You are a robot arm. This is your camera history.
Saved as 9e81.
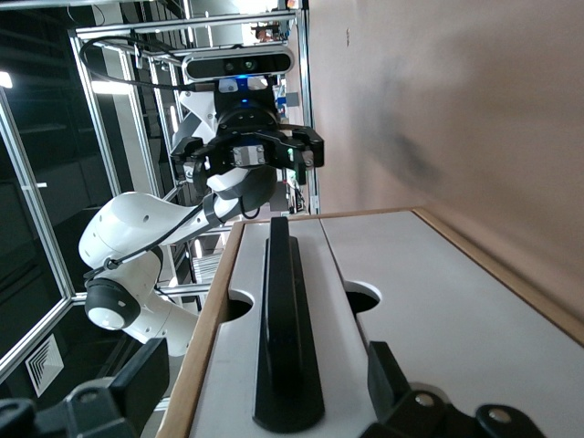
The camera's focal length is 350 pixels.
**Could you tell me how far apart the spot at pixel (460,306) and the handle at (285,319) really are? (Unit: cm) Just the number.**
10.1

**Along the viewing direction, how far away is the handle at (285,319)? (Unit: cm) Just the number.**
16.0

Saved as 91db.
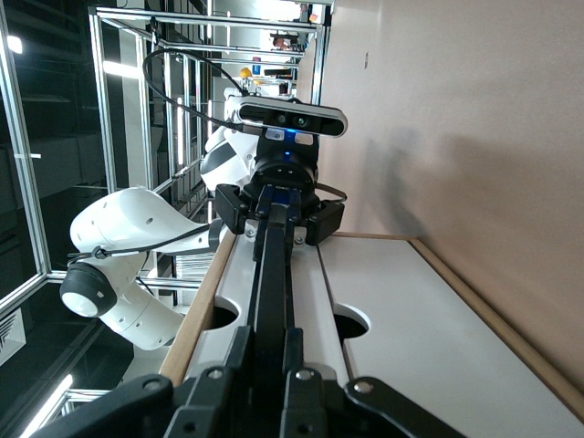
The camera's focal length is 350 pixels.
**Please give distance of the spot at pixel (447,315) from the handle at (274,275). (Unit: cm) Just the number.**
11.6

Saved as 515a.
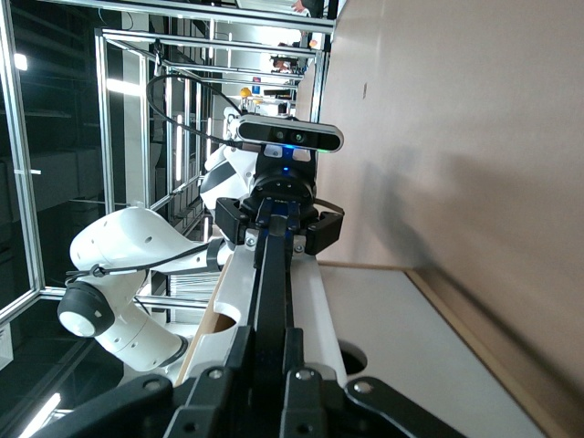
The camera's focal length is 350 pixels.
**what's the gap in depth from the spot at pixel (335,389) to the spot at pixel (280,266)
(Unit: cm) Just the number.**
9.1

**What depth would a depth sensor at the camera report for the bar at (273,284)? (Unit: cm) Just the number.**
18.8

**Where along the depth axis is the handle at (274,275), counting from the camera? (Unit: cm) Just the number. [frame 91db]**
19.1

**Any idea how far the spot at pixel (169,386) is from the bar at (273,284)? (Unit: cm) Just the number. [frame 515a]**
8.3

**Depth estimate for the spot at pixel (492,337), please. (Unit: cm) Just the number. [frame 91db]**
20.2

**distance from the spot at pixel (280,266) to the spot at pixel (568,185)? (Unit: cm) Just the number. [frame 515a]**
16.1

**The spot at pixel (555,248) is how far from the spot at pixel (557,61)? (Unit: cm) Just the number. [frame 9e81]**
9.5

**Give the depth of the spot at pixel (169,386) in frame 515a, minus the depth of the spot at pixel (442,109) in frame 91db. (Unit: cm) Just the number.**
-21.9

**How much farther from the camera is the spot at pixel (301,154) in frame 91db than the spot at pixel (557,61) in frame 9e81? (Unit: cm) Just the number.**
15.3

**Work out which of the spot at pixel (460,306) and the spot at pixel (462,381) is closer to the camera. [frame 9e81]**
spot at pixel (462,381)

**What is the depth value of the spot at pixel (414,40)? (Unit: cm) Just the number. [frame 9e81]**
35.1

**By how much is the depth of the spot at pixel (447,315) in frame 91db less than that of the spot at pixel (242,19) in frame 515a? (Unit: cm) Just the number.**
91.0

